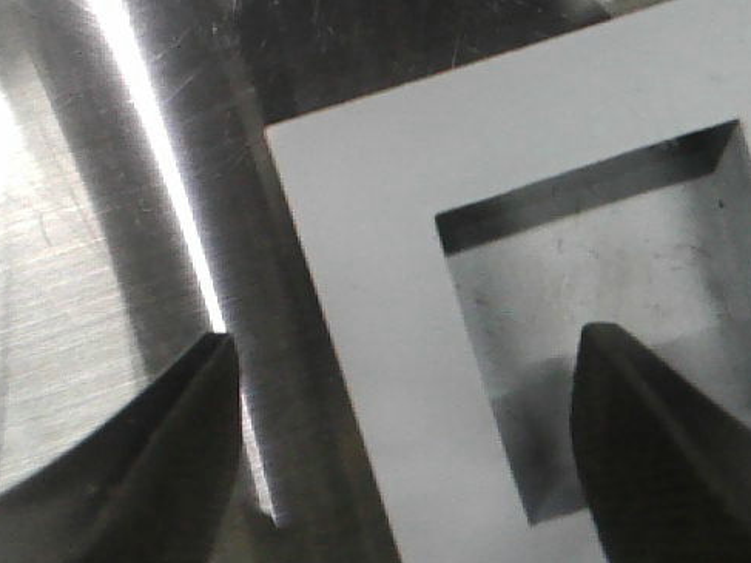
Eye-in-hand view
Seen from the gripper's frame, the fingertips reach the square pocket at (628, 253) by moving 3.9 centimeters right, 1.1 centimeters up and 2.2 centimeters forward.
